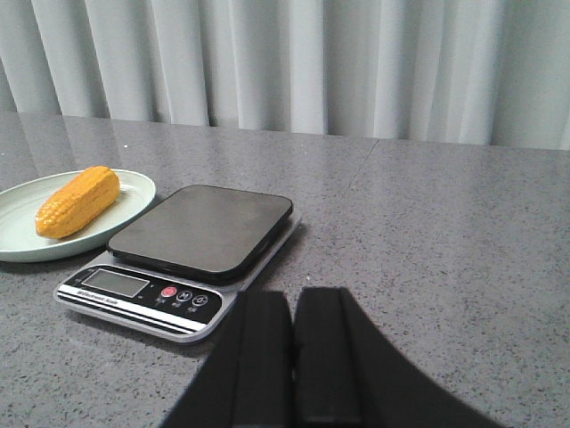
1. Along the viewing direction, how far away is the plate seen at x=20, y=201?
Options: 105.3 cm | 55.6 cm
55.6 cm
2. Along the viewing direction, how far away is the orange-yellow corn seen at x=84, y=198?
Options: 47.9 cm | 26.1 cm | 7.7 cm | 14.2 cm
47.9 cm
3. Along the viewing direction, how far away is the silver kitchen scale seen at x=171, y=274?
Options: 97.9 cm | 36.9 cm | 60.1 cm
36.9 cm
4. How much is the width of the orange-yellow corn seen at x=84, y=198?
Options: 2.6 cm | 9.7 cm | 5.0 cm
5.0 cm
